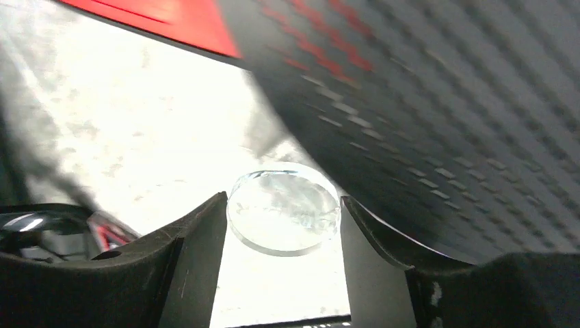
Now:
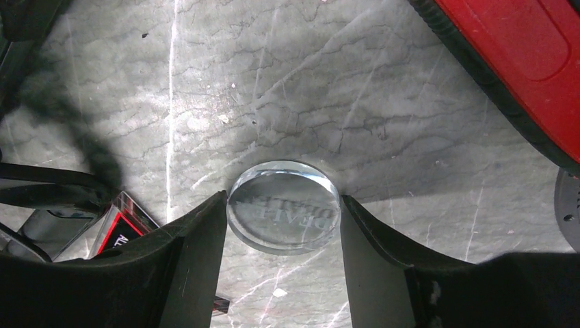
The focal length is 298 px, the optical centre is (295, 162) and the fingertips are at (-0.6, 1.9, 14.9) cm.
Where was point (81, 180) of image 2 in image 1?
[66, 209]
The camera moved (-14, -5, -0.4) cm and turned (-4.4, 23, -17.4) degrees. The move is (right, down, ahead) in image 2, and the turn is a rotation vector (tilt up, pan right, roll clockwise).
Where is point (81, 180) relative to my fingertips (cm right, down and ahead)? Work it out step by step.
Same point in image 1: (66, 209)
Lens distortion: small
Corrected for the turn = (66, 209) rotated by (4.4, -23, 17.4) degrees = (-234, 68)
Parallax in x = -234 - 81 = -315 px
Pixels from centre = -234 - 295 = -529 px
Depth = (focal length · move right - pixels from centre · move ahead) / parallax = (298 · (-14) - (-529) · (-0.4)) / (-315) = (-4172 - 211.6) / (-315) = -4383.6 / (-315) = 13.9 cm
Right of the camera = (x - centre x) · depth / focal length = (81 - 295) · 13.9 / 298 = -10.0 cm
Down from the camera = (y - centre y) · depth / focal length = (180 - 162) · 13.9 / 298 = 0.8 cm
From the fingertips = (right, down, depth) - fingertips = (-10.0, 0.8, 13.9) - (-0.6, 1.9, 14.9) = (-9.4, -1.1, -1.0) cm
Would closing now pinch that exact spot? no
